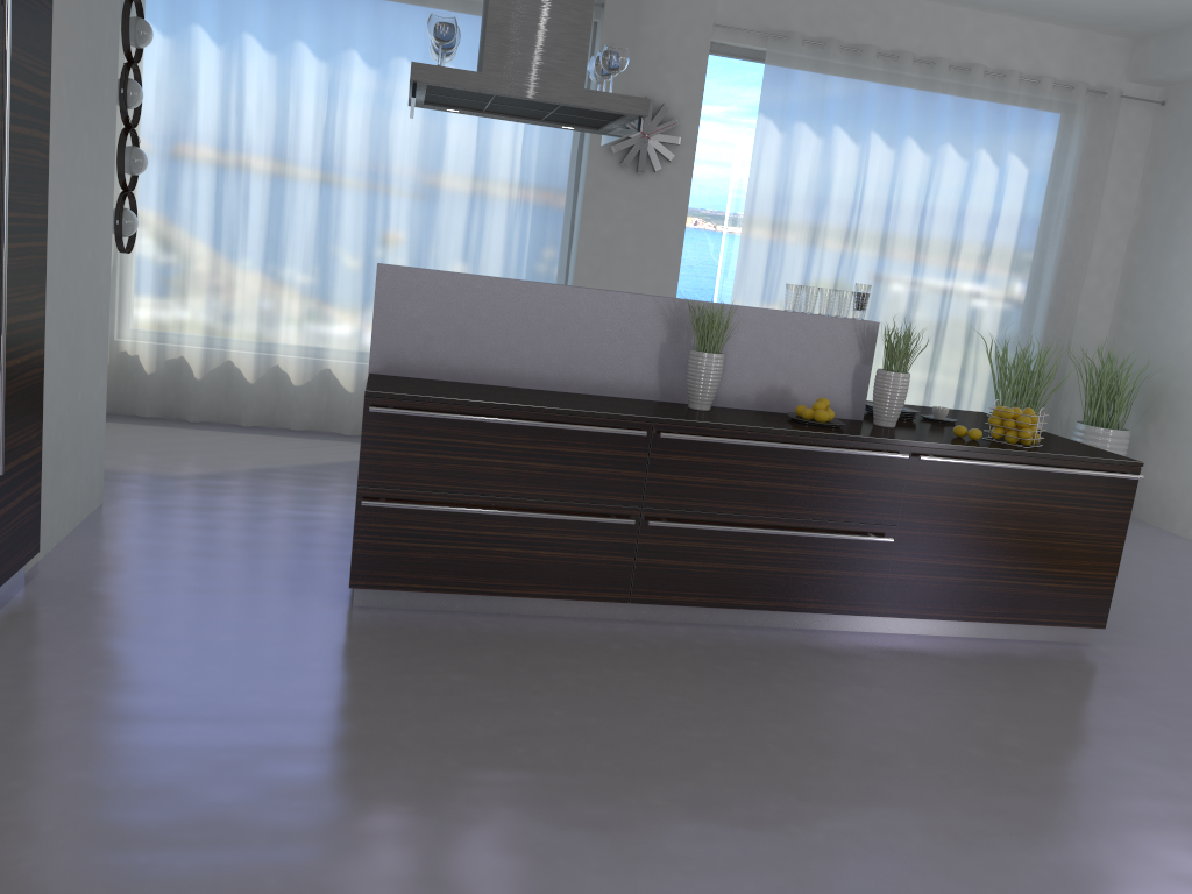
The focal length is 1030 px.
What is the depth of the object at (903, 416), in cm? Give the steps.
Edges: (864, 409), (916, 417)
True size ≈ 24.8 cm
Apparent size = √((916 − 864)² + (417 − 409)²) = 53 px
Depth = focal length × true size / apparent size = 1030 × 24.8 / 53 = 482.0 cm
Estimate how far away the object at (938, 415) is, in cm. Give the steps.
Edges: (921, 412), (957, 420)
True size ≈ 18.2 cm
Apparent size = √((957 − 921)² + (420 − 412)²) = 37 px
Depth = focal length × true size / apparent size = 1030 × 18.2 / 37 = 506.6 cm
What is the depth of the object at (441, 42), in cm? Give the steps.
Edges: (436, 13), (443, 65)
True size ≈ 21.7 cm
Apparent size = √((443 − 436)² + (65 − 13)²) = 52 px
Depth = focal length × true size / apparent size = 1030 × 21.7 / 52 = 429.8 cm
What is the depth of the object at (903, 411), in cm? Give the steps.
Edges: (864, 409), (915, 410)
True size ≈ 24.5 cm
Apparent size = √((915 − 864)² + (410 − 409)²) = 51 px
Depth = focal length × true size / apparent size = 1030 × 24.5 / 51 = 494.8 cm
